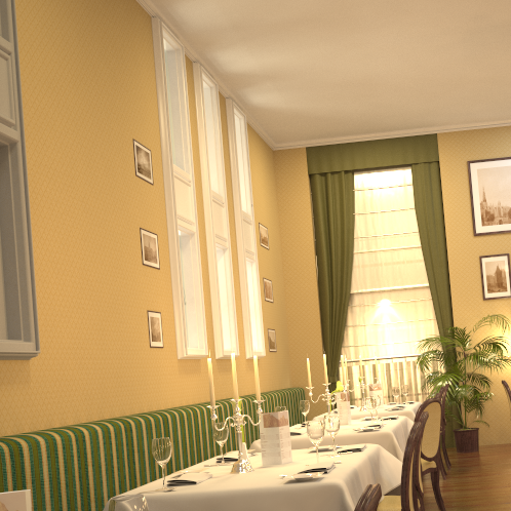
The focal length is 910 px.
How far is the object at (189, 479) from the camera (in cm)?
430.3
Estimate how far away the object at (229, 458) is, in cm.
527.2
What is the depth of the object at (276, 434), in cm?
480.3
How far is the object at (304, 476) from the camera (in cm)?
397.1
